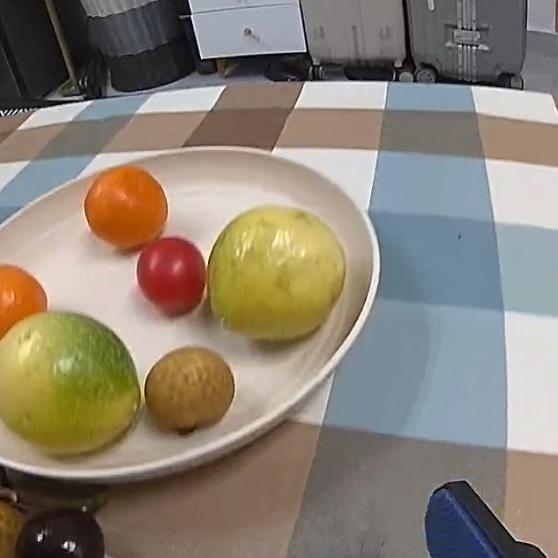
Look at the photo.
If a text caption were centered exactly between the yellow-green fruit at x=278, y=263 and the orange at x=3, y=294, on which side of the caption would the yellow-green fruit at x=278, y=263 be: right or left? right
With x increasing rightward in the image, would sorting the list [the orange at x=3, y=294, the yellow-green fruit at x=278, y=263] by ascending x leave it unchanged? yes
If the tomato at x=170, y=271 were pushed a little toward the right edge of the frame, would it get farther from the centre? no
